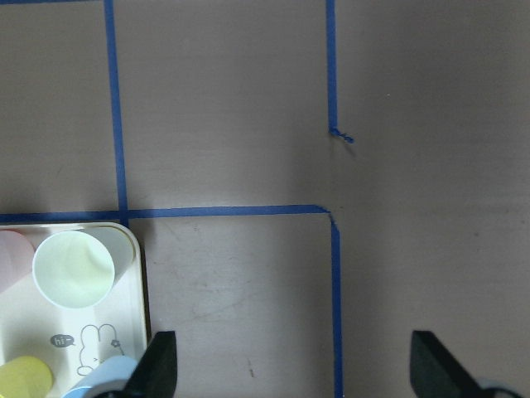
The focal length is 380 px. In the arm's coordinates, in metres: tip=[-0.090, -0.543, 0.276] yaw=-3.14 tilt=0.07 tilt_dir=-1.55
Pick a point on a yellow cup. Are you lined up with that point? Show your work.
Yellow cup: at (26, 377)
Going straight down, the gripper lands at: (280, 239)
Error right in the image ≈ -0.280 m
Error up in the image ≈ -0.142 m
Image right, in the arm's axes = (cos(yaw), sin(yaw)) = (cos(-3.14), sin(-3.14)) = (-1.000, -0.002)
Image up, in the arm's axes = (-sin(yaw), cos(yaw)) = (0.002, -1.000)
Move = error right × image right + error up × image up = -0.280 × (-1.000, -0.002) + (-0.142) × (0.002, -1.000) = (0.280, 0.143) m
Goal = tip + move = (-0.090, -0.543) + (0.280, 0.143) = (0.190, -0.400) m
Length of the move = √(0.280² + 0.143²) = 0.314 m
Lined up (within 0.02 m)? 0.314 ≥ 0.02, so no
